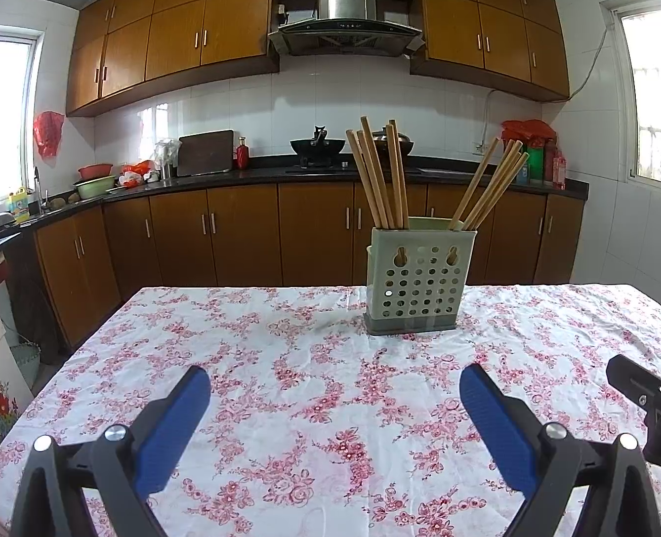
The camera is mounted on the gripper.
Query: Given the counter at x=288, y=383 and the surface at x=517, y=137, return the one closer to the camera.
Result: the counter at x=288, y=383
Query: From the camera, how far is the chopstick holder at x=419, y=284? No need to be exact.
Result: approx. 37 centimetres
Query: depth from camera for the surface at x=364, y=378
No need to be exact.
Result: approx. 31 centimetres
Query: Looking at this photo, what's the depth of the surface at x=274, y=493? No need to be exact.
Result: approx. 18 centimetres
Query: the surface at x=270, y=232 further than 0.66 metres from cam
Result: yes
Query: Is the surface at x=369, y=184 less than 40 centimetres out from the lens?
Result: yes
